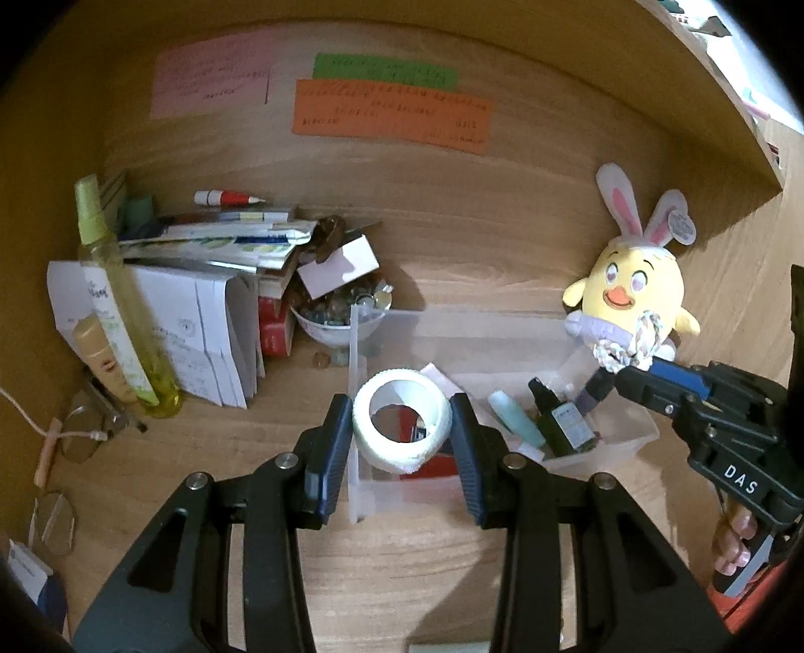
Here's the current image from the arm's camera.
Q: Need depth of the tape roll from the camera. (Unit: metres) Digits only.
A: 0.126
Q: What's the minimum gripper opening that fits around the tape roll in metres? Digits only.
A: 0.040
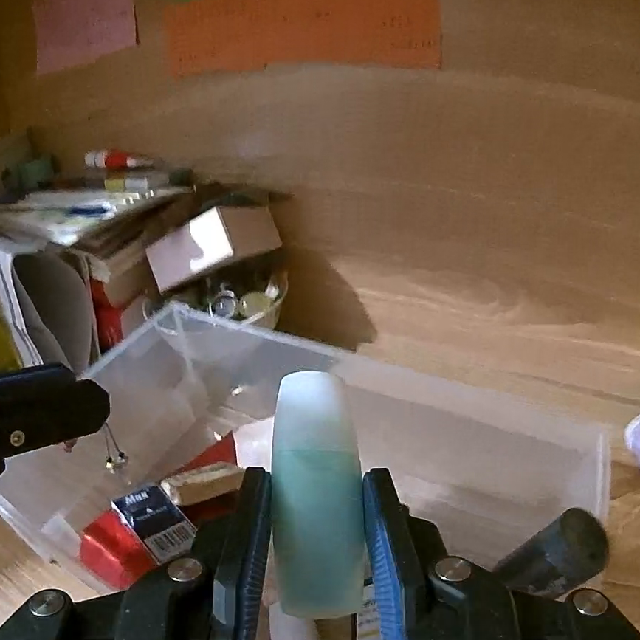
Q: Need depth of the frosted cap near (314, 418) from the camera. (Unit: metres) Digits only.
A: 0.128
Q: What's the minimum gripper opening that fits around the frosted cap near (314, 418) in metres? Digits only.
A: 0.022
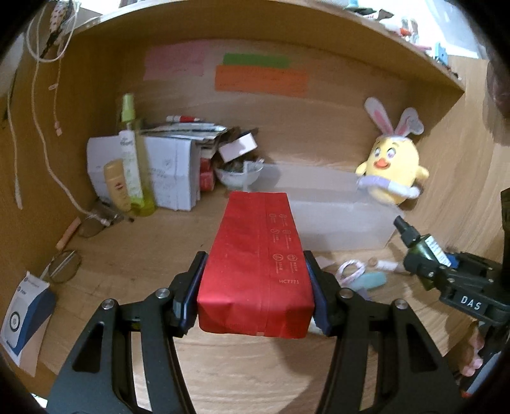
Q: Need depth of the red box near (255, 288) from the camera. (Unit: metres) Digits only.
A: 0.084
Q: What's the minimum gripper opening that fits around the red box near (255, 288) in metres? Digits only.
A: 0.053
